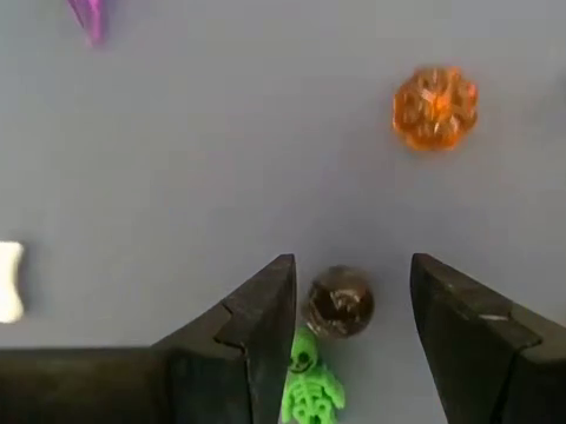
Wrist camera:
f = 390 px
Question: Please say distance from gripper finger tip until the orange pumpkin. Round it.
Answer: Distance is 5 centimetres.

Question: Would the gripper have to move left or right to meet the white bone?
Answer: It's left for the white bone.

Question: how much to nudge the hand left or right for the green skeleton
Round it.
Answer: Close to 1 centimetre to the left.

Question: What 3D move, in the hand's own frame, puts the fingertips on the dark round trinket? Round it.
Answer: Should be 0 centimetres to the left, 0 centimetres down and 1 centimetre back.

